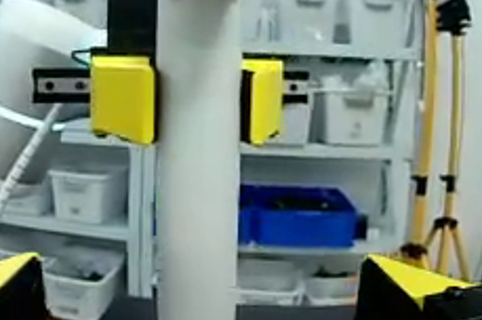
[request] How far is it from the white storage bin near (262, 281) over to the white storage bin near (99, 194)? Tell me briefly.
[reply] Close to 86.3 cm.
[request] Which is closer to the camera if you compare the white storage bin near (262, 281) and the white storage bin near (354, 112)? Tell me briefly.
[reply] The white storage bin near (354, 112) is nearer the lens.
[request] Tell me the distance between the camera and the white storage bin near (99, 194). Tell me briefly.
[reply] That's 188.5 cm.
